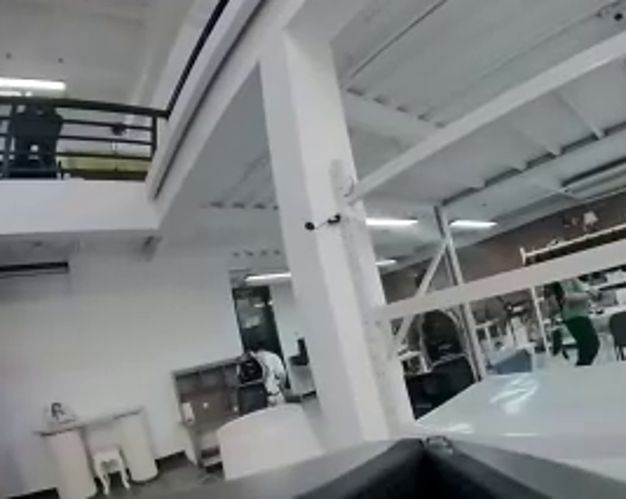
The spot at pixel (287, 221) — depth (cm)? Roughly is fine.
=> That's 137 cm.
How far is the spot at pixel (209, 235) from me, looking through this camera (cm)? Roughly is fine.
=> 451 cm or so.
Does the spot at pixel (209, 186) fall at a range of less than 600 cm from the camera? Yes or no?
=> Yes
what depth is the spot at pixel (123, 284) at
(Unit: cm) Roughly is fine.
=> The spot at pixel (123, 284) sits about 419 cm away.
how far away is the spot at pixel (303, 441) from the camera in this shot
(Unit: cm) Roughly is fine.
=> That's 41 cm.
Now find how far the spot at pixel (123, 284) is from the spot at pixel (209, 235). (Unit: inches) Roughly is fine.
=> Somewhere around 46 in.
